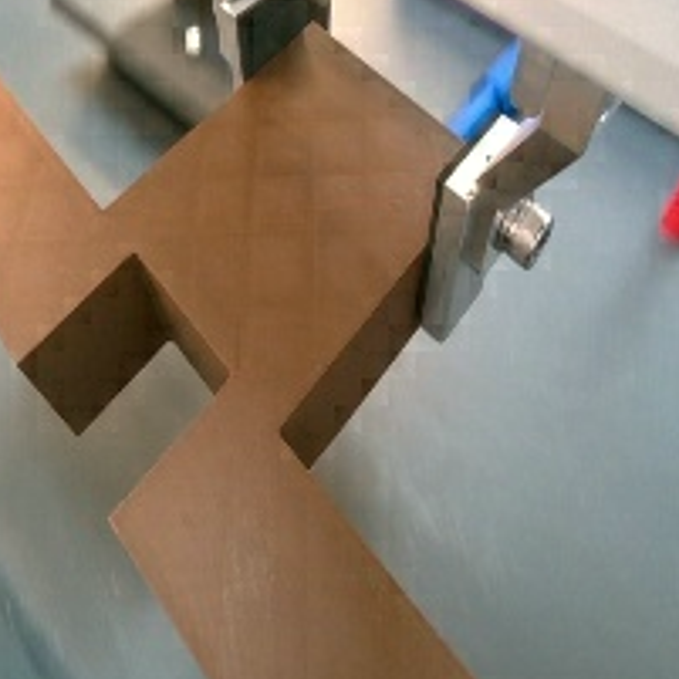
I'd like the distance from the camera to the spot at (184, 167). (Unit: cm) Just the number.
13.3

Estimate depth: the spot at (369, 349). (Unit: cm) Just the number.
12.5

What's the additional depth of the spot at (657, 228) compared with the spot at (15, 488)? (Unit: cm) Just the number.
8.3

